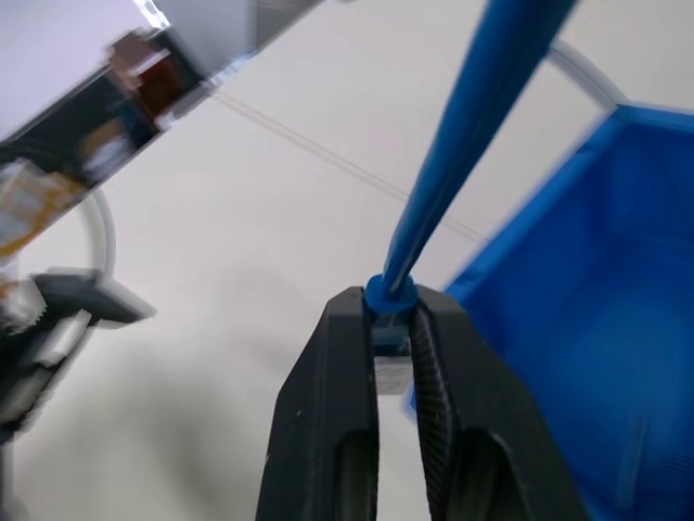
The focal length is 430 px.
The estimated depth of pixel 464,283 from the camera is 193 mm.
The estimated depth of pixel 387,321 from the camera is 88 mm.
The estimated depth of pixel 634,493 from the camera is 185 mm.
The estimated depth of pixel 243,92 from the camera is 646 mm.
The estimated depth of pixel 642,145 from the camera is 216 mm.
